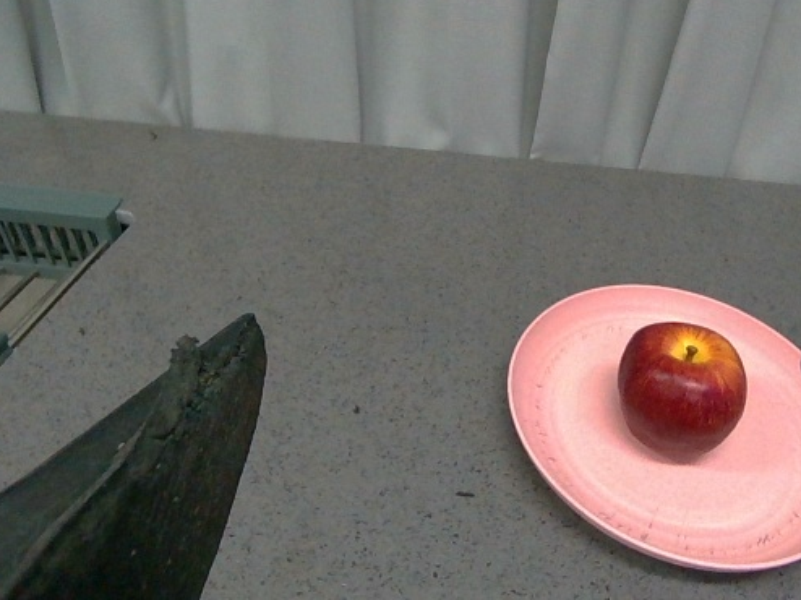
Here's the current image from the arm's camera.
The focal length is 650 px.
Q1. How wide does the hand have to open to take the apple near 681,372?
A. 4.4 cm
B. 7.5 cm
A1. B

Q2. Pick the nearer of the apple near 681,372 and the grey slatted rack near 25,242.
A. the apple
B. the grey slatted rack
A2. A

